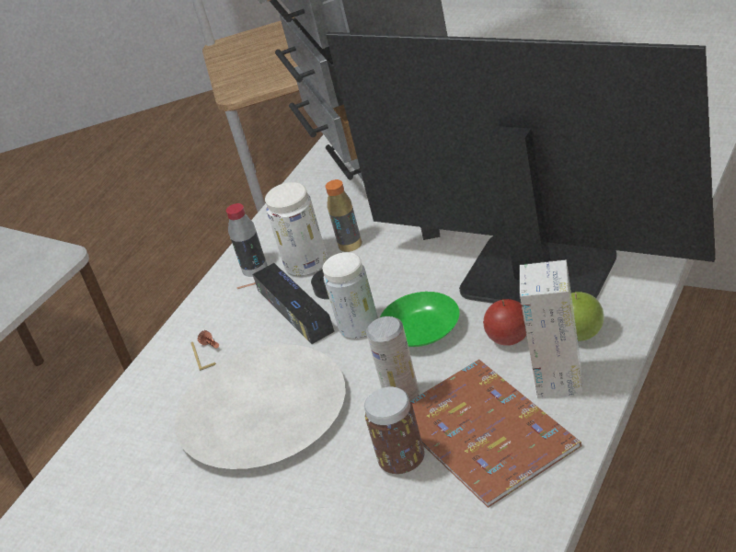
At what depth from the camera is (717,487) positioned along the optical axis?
2466mm

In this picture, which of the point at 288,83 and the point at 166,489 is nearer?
the point at 166,489

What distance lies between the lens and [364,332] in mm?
1888

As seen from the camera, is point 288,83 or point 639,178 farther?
point 288,83

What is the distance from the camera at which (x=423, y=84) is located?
1788 mm

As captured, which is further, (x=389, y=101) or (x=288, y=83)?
(x=288, y=83)

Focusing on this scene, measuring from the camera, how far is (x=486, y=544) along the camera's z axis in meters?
1.53

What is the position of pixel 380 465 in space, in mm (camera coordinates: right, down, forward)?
(17, 261, 1659)

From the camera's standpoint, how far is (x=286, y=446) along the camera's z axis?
1.72 m

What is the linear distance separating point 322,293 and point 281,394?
0.749 ft

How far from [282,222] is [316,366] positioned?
0.27 meters

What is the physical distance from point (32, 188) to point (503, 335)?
266.4 cm

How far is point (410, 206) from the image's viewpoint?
1.96 metres

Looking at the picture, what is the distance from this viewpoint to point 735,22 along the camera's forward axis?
243.4cm

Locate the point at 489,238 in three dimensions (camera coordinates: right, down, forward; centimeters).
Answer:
(20.4, -6.2, 201.8)

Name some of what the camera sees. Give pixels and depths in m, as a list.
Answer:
- box [293,303]: 1.943 m
- bottle [245,240]: 2.044 m

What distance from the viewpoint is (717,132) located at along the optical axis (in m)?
2.14

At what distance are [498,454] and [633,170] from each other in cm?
44.8
